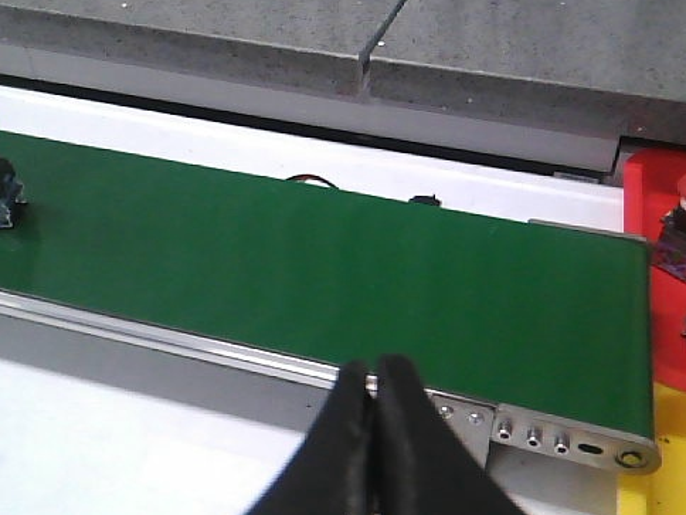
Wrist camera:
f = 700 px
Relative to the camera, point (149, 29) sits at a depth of 637 millimetres.
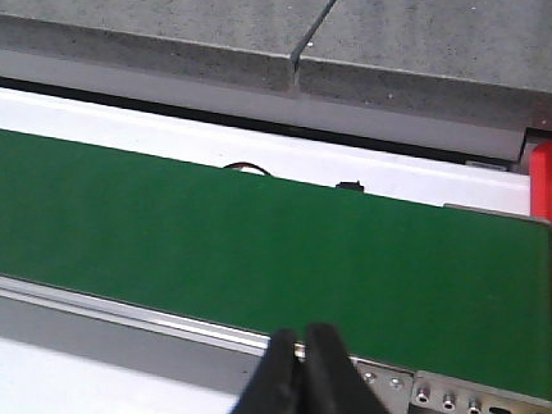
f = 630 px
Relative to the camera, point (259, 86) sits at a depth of 629 millimetres.
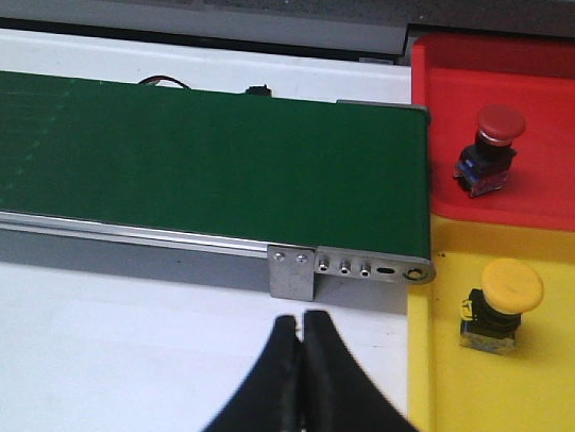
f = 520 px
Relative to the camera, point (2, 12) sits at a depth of 618 millimetres.
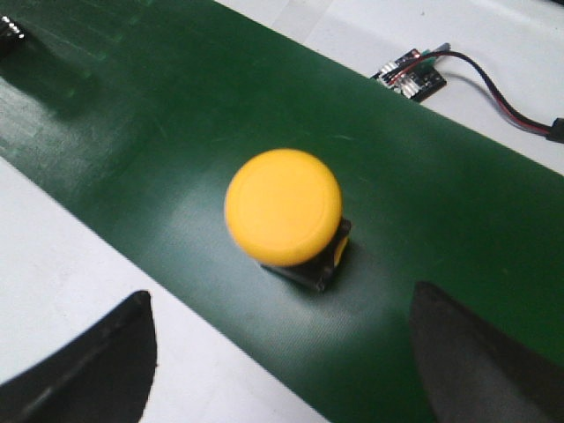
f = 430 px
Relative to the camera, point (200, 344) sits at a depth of 270 millimetres.
